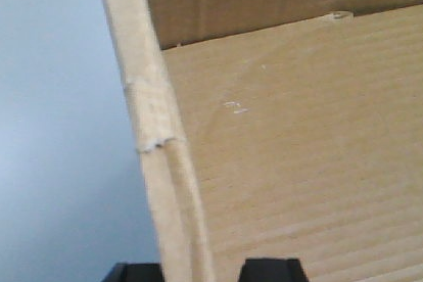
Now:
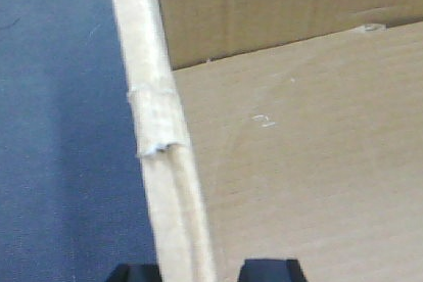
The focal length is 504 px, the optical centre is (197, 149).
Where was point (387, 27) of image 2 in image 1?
[355, 15]
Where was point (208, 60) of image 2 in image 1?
[179, 45]
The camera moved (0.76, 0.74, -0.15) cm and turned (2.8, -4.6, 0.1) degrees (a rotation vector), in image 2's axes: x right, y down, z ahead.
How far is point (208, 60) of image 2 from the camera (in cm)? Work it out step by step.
Same point in image 1: (179, 45)
Lens distortion: small
With the camera's turn undone = (179, 45) rotated by (-2.8, 4.6, -0.1) degrees = (219, 70)
Parallax in x = 219 - 208 = 11 px
Pixels from centre = 219 - 197 = 22 px
Depth = (focal length · move right - pixels from centre · move ahead) / parallax = (504 · 0.76 - 22 · (-0.15)) / 11 = (383.04 - (-3.3)) / 11 = 386.34 / 11 = 35.1 cm
